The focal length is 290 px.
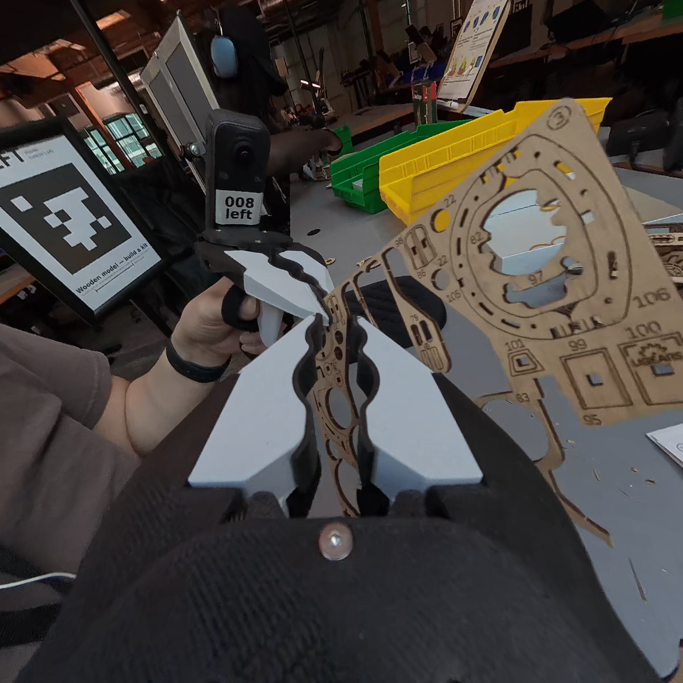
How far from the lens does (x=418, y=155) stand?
1.888ft

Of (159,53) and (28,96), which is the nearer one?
(159,53)

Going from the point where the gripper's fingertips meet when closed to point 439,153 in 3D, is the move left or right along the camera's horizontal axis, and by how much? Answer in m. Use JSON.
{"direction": "right", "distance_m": 0.198}

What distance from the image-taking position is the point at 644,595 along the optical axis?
14.1 cm

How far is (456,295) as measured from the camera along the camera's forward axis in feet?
0.335

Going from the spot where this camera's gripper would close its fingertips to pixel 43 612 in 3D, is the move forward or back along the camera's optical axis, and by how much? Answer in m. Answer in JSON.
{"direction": "forward", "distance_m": 0.021}

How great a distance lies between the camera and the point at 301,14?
15.767ft

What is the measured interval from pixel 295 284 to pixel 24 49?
19.371 feet

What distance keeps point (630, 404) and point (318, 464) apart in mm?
214

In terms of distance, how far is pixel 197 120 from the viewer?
56.2 cm

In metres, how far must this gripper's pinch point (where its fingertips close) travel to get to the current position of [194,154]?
0.640

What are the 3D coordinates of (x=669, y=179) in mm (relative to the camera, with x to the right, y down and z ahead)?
(445, -220, 388)

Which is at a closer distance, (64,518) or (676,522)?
(676,522)

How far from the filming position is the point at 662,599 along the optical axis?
0.139m

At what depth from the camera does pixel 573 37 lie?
67.42 inches

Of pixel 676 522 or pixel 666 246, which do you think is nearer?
pixel 676 522

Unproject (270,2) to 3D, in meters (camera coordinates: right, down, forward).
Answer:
(-1.156, -5.517, 4.666)

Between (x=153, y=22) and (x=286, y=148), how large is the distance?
7.073 meters

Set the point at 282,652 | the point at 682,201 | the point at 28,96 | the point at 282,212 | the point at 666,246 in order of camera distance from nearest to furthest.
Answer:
1. the point at 282,652
2. the point at 666,246
3. the point at 682,201
4. the point at 282,212
5. the point at 28,96

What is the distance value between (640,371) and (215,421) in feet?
0.358

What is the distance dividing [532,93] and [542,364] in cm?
363.8

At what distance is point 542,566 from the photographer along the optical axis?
50mm

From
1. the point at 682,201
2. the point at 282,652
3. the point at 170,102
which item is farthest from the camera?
the point at 170,102

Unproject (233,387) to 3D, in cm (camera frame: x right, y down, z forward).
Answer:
(-3.4, 1.4, 9.0)

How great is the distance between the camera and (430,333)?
114mm

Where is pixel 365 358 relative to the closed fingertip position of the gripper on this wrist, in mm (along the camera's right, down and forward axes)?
(10, 19, -50)

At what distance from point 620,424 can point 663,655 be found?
119 mm
